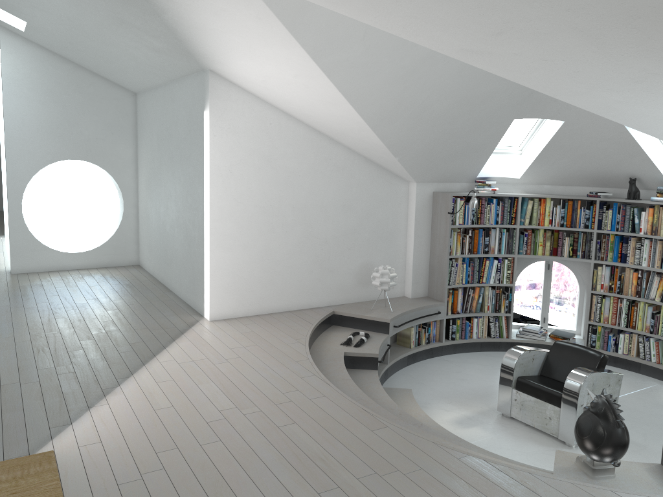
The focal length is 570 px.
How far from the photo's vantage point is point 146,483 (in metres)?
3.12

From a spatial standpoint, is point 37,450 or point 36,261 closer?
point 37,450

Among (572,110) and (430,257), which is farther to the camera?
(430,257)

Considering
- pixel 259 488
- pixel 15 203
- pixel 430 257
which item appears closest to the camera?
pixel 259 488

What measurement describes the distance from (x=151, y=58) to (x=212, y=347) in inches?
127

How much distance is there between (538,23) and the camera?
2764 millimetres

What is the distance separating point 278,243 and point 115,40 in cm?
277

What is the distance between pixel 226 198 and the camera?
6.04m

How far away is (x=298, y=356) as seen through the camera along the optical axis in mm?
5133

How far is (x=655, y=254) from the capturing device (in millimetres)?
6687

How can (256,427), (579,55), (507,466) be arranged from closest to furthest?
(579,55), (507,466), (256,427)

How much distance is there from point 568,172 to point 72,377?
5.94 meters

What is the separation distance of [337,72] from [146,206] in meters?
4.73

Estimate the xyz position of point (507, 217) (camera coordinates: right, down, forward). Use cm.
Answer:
(225, -18, 731)

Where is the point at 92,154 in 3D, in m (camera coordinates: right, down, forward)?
(-3.50, -1.13, 8.42)

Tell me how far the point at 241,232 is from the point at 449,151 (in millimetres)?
2508

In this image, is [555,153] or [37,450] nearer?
[37,450]

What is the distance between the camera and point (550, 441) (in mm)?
5130

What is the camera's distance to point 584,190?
7.35m

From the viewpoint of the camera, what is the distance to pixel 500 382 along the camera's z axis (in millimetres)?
5599

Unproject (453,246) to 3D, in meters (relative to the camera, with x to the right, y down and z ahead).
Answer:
(1.52, 0.19, 7.16)

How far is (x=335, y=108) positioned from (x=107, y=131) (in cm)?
456

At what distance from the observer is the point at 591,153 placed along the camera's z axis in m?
6.68
